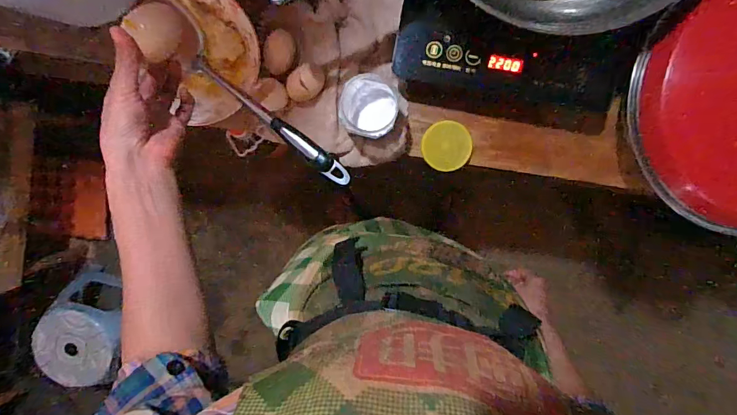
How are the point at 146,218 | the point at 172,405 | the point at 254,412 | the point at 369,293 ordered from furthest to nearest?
the point at 369,293, the point at 146,218, the point at 172,405, the point at 254,412

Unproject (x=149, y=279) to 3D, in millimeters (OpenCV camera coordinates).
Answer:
(-194, 64, 349)

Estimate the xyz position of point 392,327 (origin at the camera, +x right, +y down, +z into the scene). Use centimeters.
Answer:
(1.7, 8.7, 28.9)

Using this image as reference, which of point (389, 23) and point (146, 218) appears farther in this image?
point (389, 23)

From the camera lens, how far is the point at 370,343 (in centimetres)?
25.9

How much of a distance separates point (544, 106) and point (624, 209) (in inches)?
6.83

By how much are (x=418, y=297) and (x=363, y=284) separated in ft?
0.20

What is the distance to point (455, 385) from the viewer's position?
224mm

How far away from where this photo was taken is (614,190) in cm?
54.8

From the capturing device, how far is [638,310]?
521 mm

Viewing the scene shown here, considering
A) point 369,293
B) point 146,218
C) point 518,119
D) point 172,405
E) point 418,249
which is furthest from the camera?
point 518,119

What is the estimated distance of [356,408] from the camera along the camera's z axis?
207mm

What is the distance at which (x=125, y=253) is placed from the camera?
34.6 centimetres

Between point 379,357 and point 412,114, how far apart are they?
15.57 inches

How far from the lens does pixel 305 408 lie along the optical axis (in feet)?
0.69

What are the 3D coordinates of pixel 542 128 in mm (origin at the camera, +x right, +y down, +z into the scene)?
(244, -111, 560)

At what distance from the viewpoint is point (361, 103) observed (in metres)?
0.52

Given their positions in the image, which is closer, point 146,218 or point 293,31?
point 146,218

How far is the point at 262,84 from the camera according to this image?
53.0cm

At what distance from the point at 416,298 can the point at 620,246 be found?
0.33 meters

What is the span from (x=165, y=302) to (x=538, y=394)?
0.31 m

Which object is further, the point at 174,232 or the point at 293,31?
the point at 293,31

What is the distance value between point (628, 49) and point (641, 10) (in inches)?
1.73
